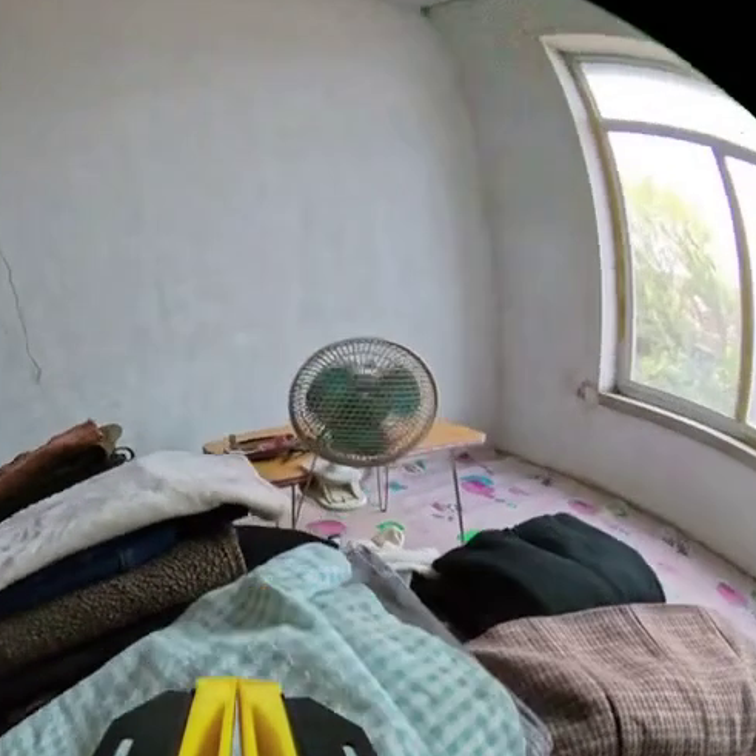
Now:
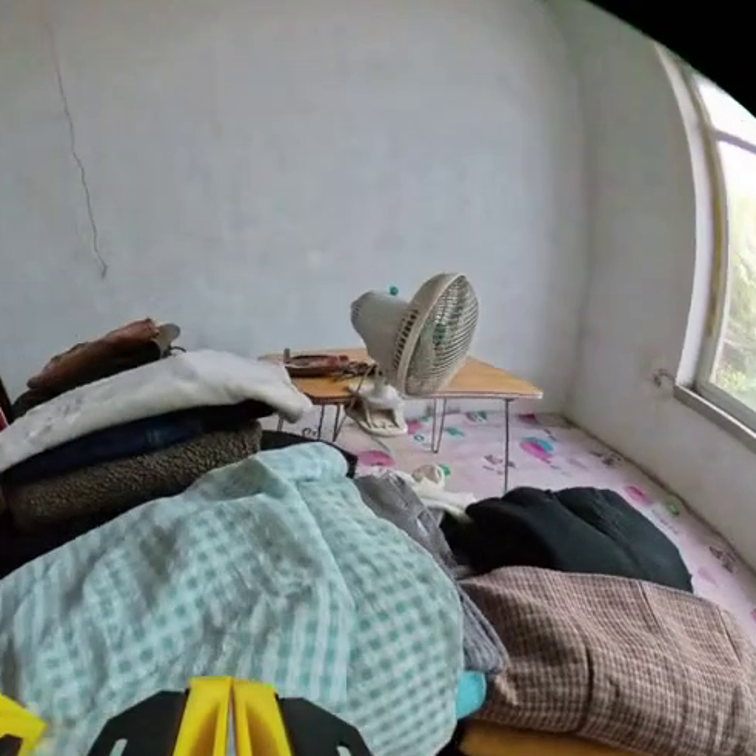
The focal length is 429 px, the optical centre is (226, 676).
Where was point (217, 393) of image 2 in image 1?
[191, 501]
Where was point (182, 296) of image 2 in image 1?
[118, 393]
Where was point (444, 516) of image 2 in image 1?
[412, 576]
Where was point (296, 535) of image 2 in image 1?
[338, 671]
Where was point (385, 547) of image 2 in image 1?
[432, 665]
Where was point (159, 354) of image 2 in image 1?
[108, 460]
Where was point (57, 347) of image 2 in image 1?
[0, 460]
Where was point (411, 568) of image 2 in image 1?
[465, 685]
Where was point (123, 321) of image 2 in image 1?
[65, 425]
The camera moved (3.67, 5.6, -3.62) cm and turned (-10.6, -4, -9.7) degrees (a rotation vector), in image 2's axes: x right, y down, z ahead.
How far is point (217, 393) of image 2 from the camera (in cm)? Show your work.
Match in image 1: (191, 501)
Lens distortion: too large to triangulate
Estimated depth ~ 39.0 cm
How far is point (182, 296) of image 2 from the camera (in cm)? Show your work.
Match in image 1: (118, 393)
Lens distortion: too large to triangulate
Estimated depth ~ 101.8 cm
